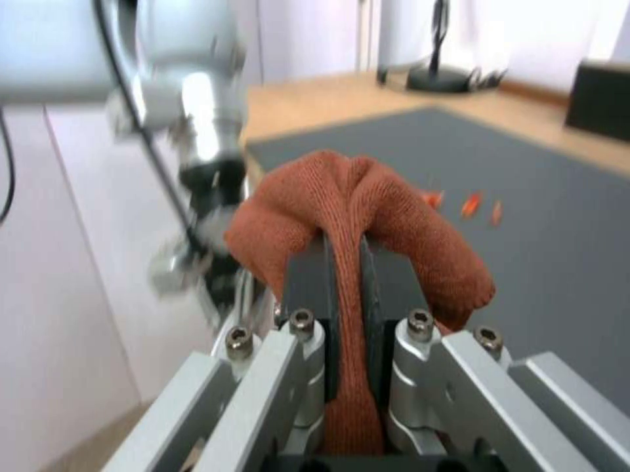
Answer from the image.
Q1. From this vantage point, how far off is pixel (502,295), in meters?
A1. 0.250

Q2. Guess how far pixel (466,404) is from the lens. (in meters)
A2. 0.069

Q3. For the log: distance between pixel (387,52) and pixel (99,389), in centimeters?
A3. 123.5

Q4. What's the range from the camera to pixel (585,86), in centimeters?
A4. 53.3

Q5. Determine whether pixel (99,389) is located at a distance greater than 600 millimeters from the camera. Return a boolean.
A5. True

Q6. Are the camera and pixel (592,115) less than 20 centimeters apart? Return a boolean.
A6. False

